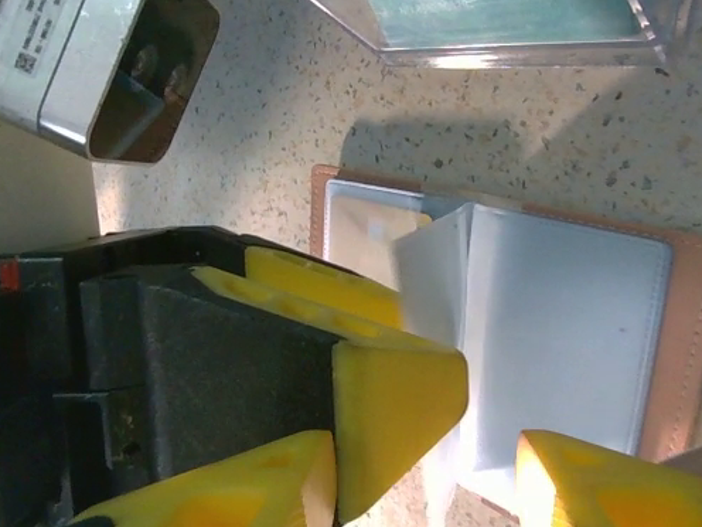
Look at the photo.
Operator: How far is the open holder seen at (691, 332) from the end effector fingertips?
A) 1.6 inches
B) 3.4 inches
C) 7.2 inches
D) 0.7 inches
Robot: B) 3.4 inches
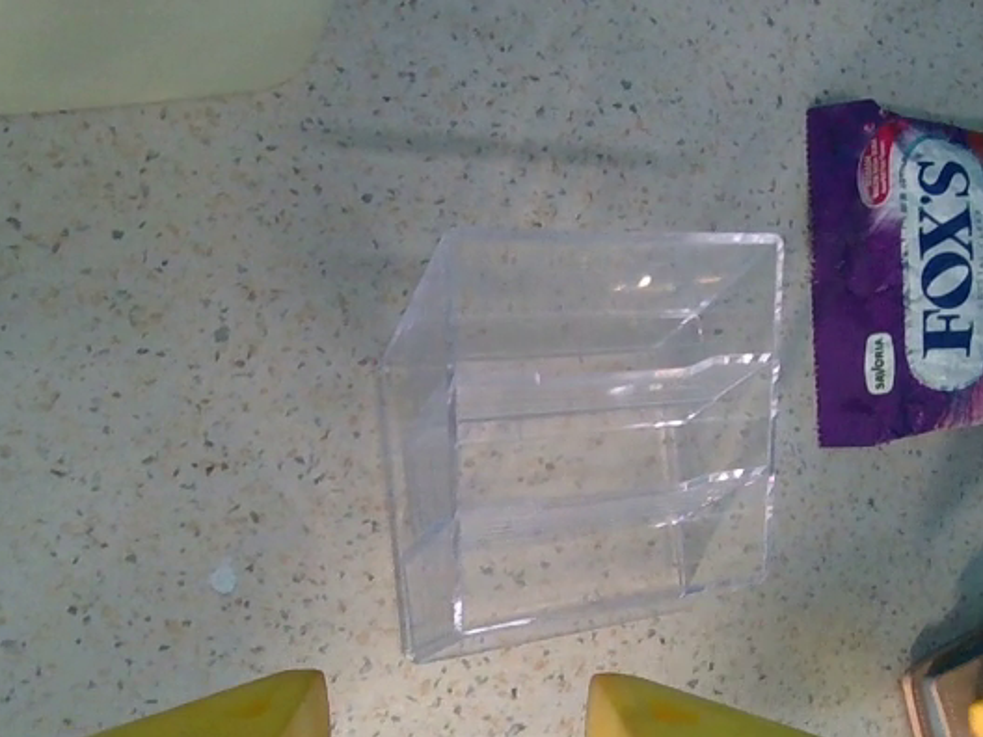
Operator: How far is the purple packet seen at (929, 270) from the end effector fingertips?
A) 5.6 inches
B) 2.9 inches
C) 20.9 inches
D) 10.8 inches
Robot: D) 10.8 inches
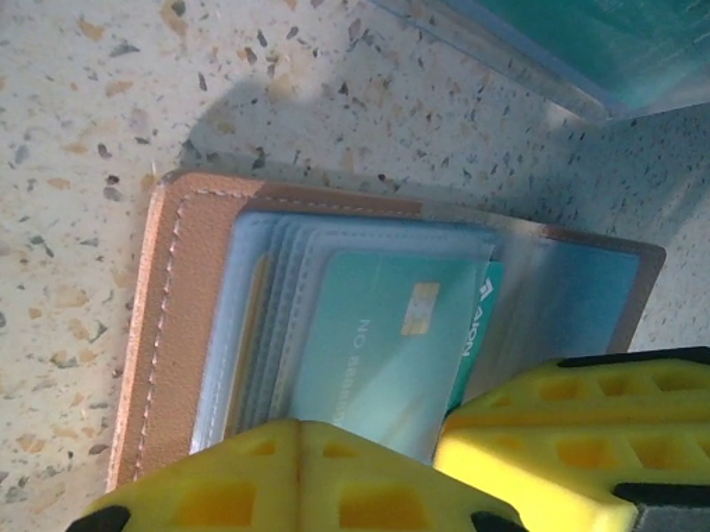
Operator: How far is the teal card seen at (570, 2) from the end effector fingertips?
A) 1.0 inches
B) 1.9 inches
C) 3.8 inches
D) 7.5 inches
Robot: C) 3.8 inches
